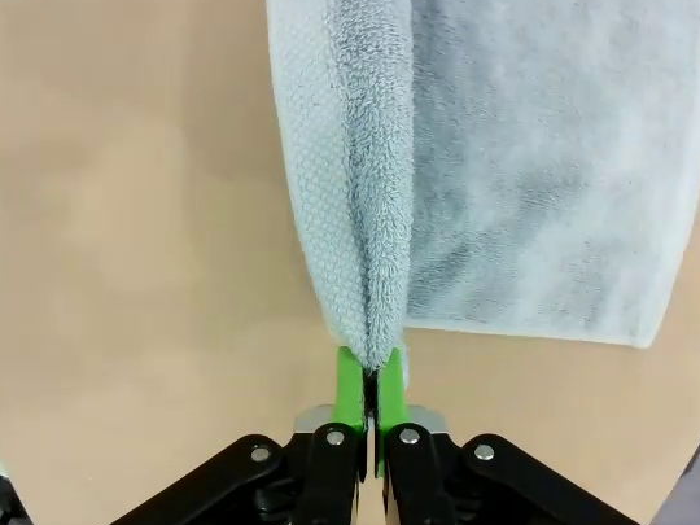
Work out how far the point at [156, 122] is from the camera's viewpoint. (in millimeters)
Approx. 210 mm

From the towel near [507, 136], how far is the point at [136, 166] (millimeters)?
Approx. 184 mm

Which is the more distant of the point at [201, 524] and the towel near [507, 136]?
The towel near [507, 136]

